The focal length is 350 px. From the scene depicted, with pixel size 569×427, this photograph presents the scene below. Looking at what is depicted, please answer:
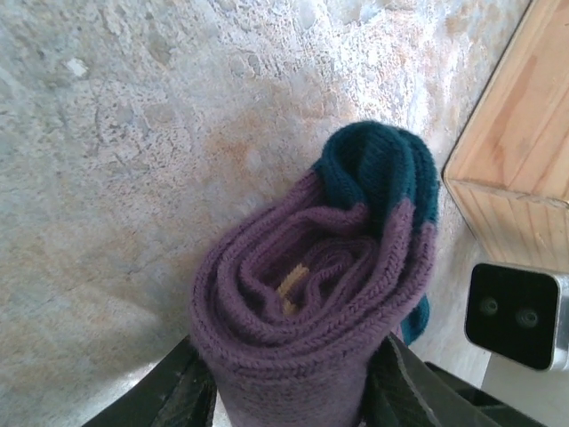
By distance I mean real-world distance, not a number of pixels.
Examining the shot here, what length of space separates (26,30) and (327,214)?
0.070 meters

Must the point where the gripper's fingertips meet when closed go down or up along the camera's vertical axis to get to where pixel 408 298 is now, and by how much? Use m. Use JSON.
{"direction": "up", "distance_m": 0.017}

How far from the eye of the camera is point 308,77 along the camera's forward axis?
0.323 ft

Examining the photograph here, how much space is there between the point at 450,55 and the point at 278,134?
91 millimetres

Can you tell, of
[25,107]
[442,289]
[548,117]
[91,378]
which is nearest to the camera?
[25,107]

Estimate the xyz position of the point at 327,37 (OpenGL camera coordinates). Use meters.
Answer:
(0.013, 0.051, -0.099)

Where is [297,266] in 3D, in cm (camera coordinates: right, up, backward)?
(0.4, -1.3, -8.9)

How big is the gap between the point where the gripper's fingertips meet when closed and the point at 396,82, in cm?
9.3

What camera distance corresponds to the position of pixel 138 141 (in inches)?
2.95

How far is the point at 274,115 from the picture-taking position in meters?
0.095

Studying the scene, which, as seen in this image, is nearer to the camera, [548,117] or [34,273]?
[34,273]

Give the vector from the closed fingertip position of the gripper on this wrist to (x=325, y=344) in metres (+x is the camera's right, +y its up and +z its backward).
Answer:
(0.007, 0.009, 0.031)

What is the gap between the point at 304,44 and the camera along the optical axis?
0.311 feet

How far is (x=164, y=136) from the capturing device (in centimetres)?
7.8

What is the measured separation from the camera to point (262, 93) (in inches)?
3.58

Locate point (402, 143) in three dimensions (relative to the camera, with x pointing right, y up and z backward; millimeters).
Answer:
(27, 16, -80)

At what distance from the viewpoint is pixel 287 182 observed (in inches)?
4.08

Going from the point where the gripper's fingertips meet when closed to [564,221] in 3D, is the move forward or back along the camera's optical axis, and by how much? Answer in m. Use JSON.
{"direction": "forward", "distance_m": 0.037}

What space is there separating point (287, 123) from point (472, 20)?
0.343 ft

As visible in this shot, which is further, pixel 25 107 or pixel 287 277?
pixel 287 277

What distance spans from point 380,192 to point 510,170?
8.7 cm

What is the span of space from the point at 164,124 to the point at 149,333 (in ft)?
0.170

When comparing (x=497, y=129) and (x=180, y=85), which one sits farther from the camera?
(x=497, y=129)

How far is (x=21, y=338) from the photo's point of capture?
0.071 meters

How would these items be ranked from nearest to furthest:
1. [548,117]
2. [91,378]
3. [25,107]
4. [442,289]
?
[25,107] < [91,378] < [548,117] < [442,289]

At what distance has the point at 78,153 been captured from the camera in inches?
2.70

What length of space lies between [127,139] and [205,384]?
58 mm
